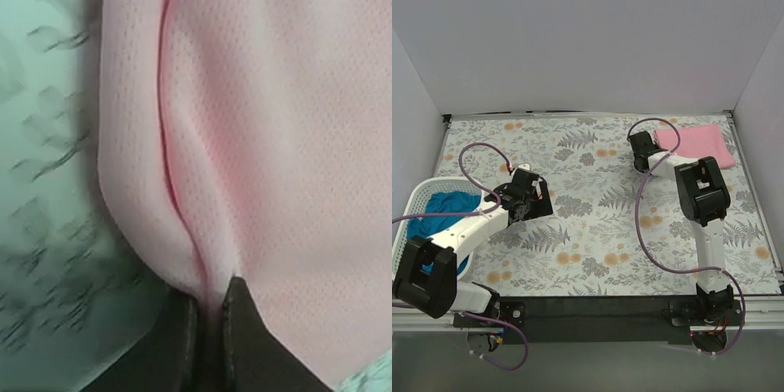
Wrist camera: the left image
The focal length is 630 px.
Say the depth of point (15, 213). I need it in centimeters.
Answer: Roughly 11.4 centimetres
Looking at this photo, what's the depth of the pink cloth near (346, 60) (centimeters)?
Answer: Roughly 15.7 centimetres
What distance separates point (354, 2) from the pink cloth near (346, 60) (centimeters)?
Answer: Roughly 1.4 centimetres
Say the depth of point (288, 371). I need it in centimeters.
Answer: Roughly 8.8 centimetres
